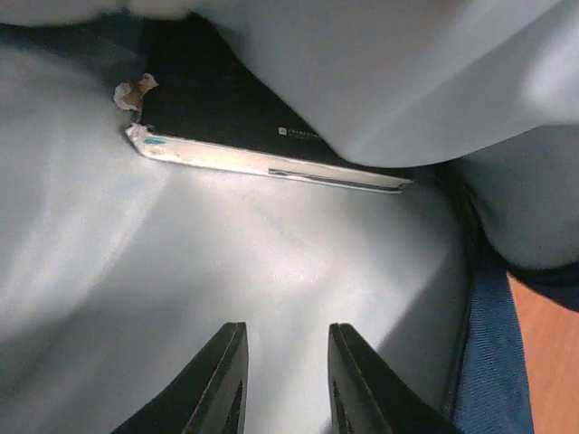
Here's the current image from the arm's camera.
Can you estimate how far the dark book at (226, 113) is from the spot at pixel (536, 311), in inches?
10.7 in.
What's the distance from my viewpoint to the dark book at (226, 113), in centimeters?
16.6 cm.
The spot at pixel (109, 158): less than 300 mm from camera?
Yes.
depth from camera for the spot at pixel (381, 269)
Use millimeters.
208 mm.
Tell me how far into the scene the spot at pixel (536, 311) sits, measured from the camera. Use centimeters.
27.0 cm.
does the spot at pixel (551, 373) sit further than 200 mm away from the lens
Yes.
